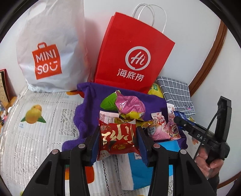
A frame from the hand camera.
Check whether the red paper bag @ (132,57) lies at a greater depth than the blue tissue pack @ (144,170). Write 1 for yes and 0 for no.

1

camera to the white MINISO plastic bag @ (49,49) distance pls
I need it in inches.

5.8 in

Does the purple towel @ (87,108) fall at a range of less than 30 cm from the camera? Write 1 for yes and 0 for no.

1

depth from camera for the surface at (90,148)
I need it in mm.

72 mm

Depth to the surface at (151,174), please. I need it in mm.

121 mm

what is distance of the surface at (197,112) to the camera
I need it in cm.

52.6 cm

